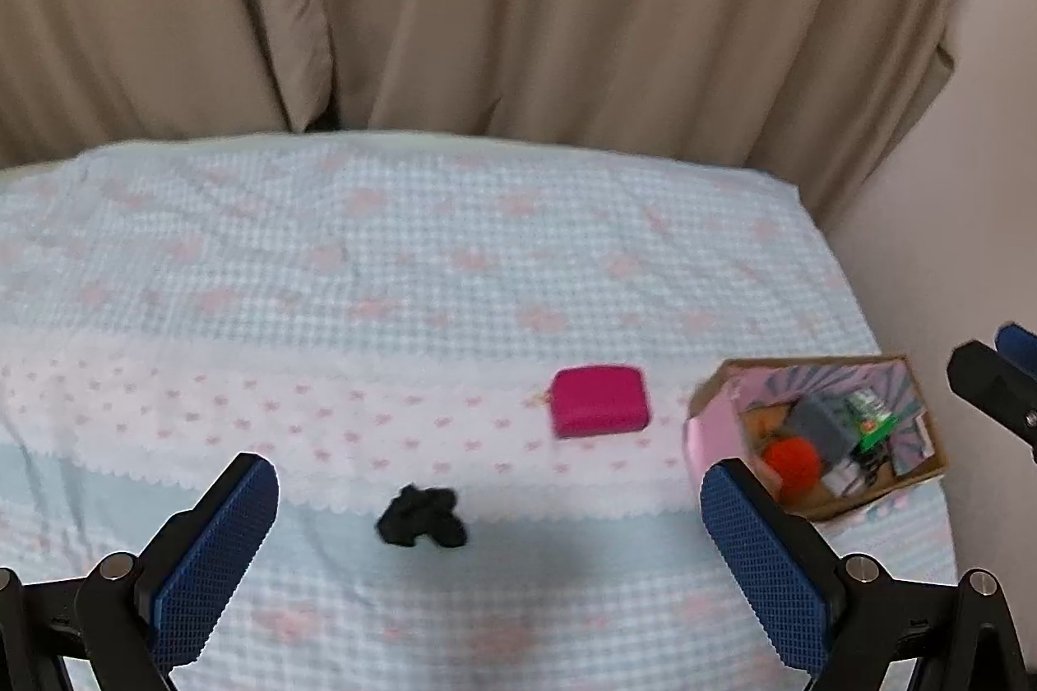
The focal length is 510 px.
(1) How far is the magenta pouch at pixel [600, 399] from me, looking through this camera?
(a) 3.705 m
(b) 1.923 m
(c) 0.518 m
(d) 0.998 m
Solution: (c)
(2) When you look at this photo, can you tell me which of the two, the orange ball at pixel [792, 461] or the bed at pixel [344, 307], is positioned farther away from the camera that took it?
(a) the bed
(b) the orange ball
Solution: (a)
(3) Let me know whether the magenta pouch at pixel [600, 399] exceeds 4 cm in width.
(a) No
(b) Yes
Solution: (b)
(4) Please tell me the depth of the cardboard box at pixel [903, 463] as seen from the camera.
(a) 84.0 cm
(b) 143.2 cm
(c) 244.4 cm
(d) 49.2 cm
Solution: (d)
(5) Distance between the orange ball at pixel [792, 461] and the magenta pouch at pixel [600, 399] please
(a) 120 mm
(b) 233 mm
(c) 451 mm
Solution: (b)
